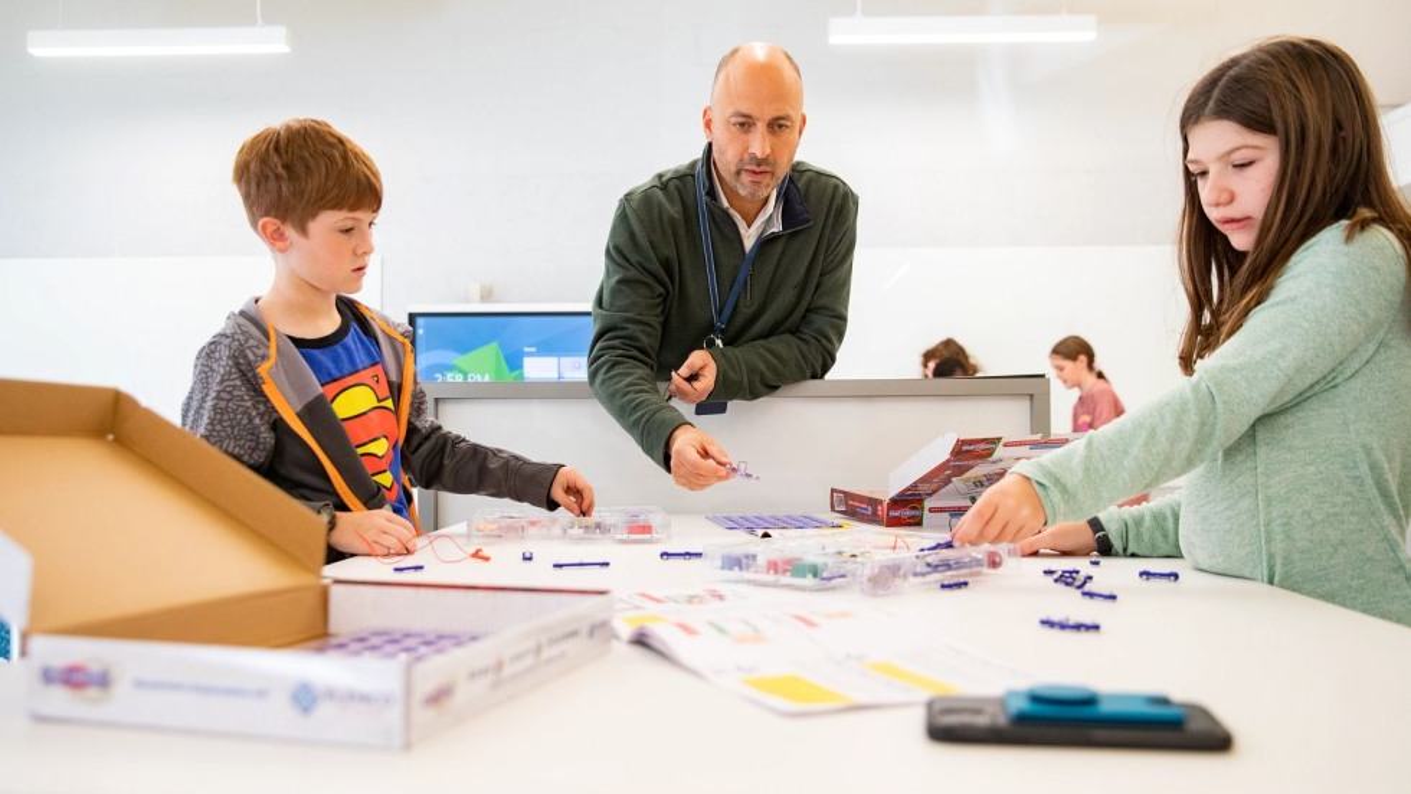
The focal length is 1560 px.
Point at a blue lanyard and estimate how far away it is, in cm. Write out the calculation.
Position in the image: (710, 260)
Edge pixels: (709, 149), (723, 345)
Apparent size = √((723 - 709)² + (345 - 149)²) = 196 px
Actual size ≈ 27.8 cm
Depth = focal length × actual size / apparent size = 1560 × 27.8 / 196 = 221.3 cm
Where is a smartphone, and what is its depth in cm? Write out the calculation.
Position in the image: (1064, 732)
Edge pixels: (926, 721), (1231, 741)
Apparent size = √((1231 - 926)² + (741 - 721)²) = 306 px
Actual size ≈ 17.9 cm
Depth = focal length × actual size / apparent size = 1560 × 17.9 / 306 = 91.3 cm
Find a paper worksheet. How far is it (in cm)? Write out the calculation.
Position in the image: (807, 649)
Edge pixels: (616, 617), (1028, 683)
Apparent size = √((1028 - 616)² + (683 - 617)²) = 417 px
Actual size ≈ 28.9 cm
Depth = focal length × actual size / apparent size = 1560 × 28.9 / 417 = 108.1 cm
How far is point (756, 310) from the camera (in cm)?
222.5
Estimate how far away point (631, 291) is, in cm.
215.9
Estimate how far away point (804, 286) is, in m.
2.263
